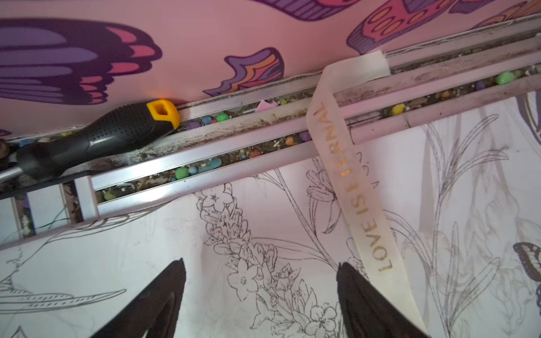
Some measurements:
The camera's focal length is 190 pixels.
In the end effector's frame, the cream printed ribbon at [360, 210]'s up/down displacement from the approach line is 0.4 centimeters up.
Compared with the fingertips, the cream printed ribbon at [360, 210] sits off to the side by 6.9 centimeters to the right.
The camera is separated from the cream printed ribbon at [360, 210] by 12.9 centimeters.
